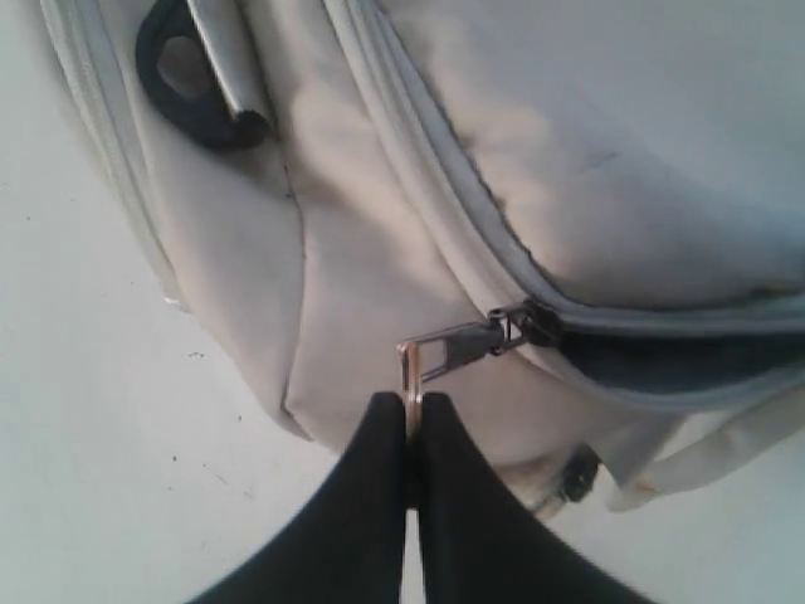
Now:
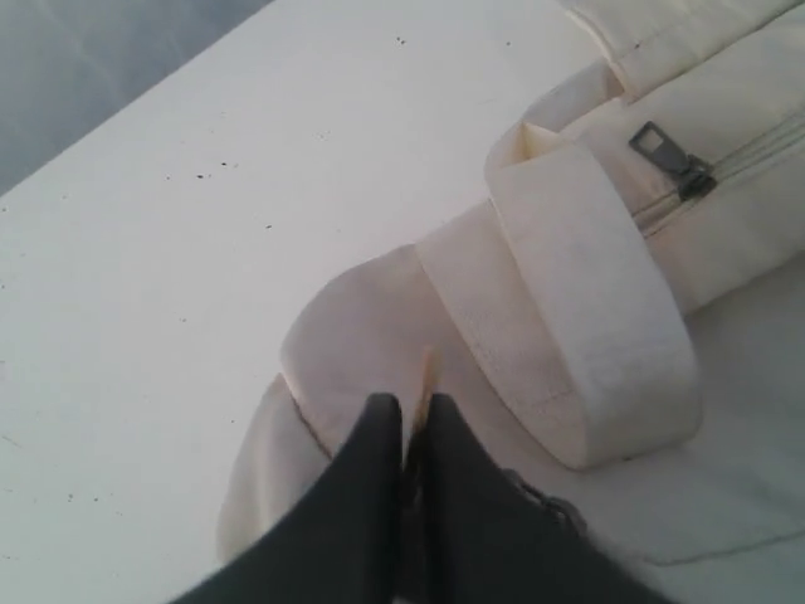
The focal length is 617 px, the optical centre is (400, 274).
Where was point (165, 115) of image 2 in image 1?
out of view
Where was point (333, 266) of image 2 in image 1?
out of view
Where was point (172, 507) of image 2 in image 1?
[0, 88]
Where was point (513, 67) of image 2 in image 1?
out of view
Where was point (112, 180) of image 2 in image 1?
out of view
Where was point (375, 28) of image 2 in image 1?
out of view
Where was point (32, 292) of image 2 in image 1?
out of view
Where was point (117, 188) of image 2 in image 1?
out of view
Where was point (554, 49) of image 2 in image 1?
out of view
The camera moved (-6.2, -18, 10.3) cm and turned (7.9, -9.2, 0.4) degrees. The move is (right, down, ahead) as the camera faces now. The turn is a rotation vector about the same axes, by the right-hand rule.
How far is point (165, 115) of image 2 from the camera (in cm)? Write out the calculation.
Same point in image 1: out of view, so can't triangulate
Depth by eye ≈ 39.8 cm
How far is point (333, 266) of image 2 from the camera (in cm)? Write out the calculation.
Same point in image 1: out of view, so can't triangulate
Depth by eye ≈ 33.8 cm
